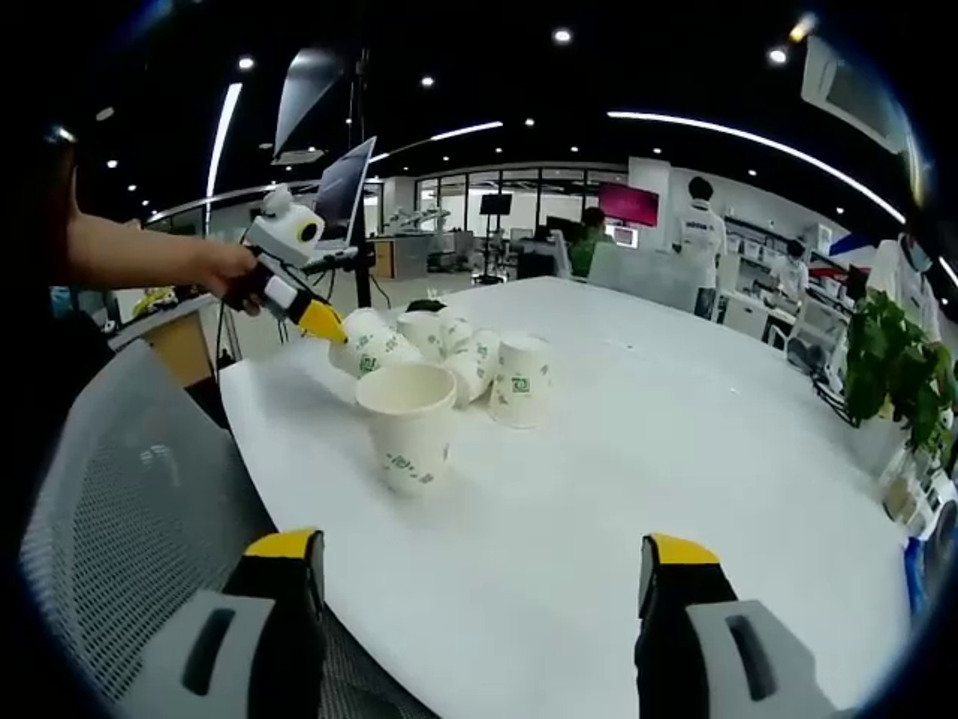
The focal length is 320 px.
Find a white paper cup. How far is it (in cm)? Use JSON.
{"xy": [407, 400], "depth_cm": 25.3}
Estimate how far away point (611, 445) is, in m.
0.309
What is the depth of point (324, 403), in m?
0.360
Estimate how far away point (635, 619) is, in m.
0.145
